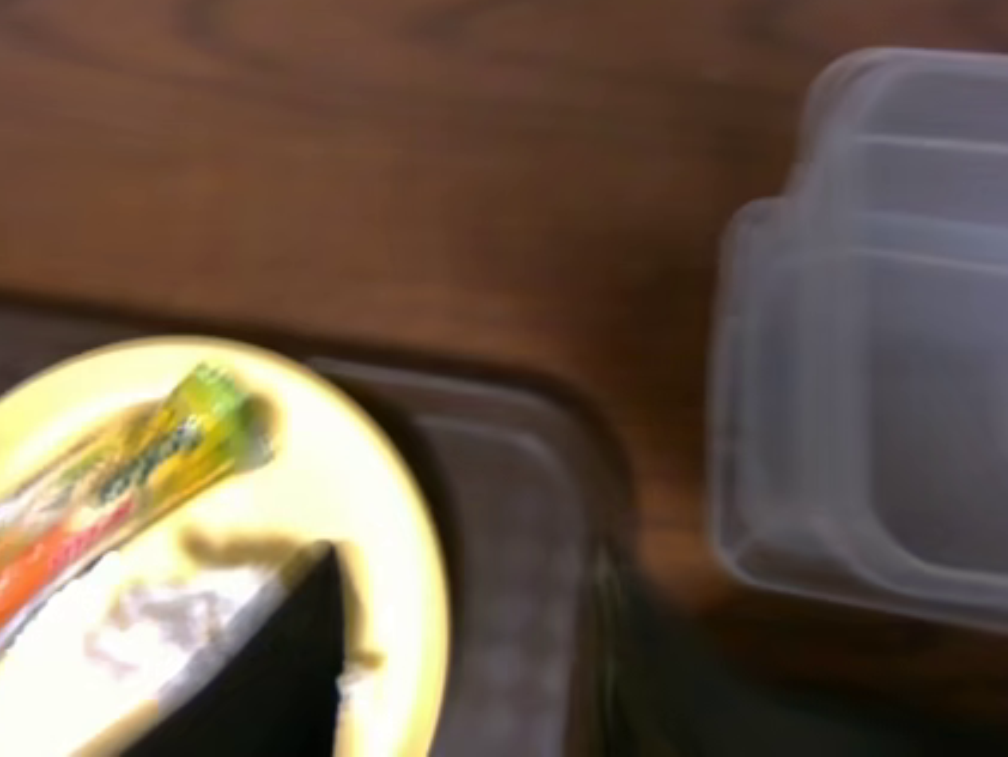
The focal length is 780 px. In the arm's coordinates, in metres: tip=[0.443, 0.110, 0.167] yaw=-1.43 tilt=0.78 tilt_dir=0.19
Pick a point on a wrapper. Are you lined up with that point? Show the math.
Wrapper: at (58, 530)
Where the gripper would land if lowered vertically: (484, 606)
Error right in the image ≈ -0.141 m
Error up in the image ≈ 0.022 m
Image right, in the arm's axes = (cos(yaw), sin(yaw)) = (cos(-1.43), sin(-1.43)) = (0.140, -0.990)
Image up, in the arm's axes = (-sin(yaw), cos(yaw)) = (0.990, 0.140)
Move = error right × image right + error up × image up = -0.141 × (0.140, -0.990) + 0.022 × (0.990, 0.140) = (0.002, 0.143) m
Goal = tip + move = (0.443, 0.110) + (0.002, 0.143) = (0.445, 0.253) m
Distance to move = √(0.002² + 0.143²) = 0.143 m
Lined up (within 0.02 m)? 0.143 ≥ 0.02, so no
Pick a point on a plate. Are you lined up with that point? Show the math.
Plate: at (345, 470)
Where the gripper would land if lowered vertically: (484, 606)
Error right in the image ≈ -0.046 m
Error up in the image ≈ 0.042 m
Image right, in the arm's axes = (cos(yaw), sin(yaw)) = (cos(-1.43), sin(-1.43)) = (0.140, -0.990)
Image up, in the arm's axes = (-sin(yaw), cos(yaw)) = (0.990, 0.140)
Move = error right × image right + error up × image up = -0.046 × (0.140, -0.990) + 0.042 × (0.990, 0.140) = (0.035, 0.051) m
Goal = tip + move = (0.443, 0.110) + (0.035, 0.051) = (0.478, 0.161) m
Distance to move = √(0.035² + 0.051²) = 0.062 m
Lined up (within 0.02 m)? 0.062 ≥ 0.02, so no
